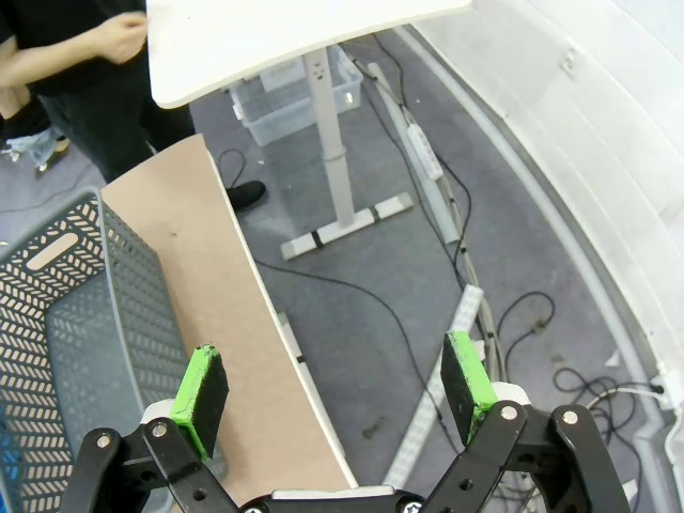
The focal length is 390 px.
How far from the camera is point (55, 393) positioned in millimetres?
370

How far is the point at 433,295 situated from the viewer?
128.8cm

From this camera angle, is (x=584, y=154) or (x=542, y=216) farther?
(x=542, y=216)

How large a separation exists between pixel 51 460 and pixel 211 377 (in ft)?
1.249

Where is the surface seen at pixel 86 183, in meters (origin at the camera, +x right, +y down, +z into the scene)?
(-1.294, -0.431, 1.636)

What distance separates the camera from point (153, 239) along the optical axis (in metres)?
0.432

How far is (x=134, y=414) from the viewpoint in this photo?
14.03 inches

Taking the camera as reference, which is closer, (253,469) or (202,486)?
(202,486)

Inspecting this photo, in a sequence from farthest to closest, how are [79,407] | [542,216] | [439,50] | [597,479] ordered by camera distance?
[439,50] > [542,216] > [79,407] > [597,479]

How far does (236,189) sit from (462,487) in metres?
1.467

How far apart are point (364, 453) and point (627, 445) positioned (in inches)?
37.38

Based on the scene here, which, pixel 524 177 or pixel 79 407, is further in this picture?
pixel 524 177

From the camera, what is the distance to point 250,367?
0.365m

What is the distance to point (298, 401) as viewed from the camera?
349 mm

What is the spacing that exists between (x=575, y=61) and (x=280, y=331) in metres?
1.133

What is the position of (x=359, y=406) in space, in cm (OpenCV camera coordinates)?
(5.7, 43.9, 118.2)

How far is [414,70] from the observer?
5.547 feet

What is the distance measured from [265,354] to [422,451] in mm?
945

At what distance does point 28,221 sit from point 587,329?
8.750 feet

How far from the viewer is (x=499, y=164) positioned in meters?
1.453

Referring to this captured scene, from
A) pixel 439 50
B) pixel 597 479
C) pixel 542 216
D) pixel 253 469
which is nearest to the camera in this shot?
pixel 597 479

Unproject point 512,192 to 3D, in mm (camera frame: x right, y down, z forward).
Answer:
(667, -295, 1401)

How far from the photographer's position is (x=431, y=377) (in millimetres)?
1169
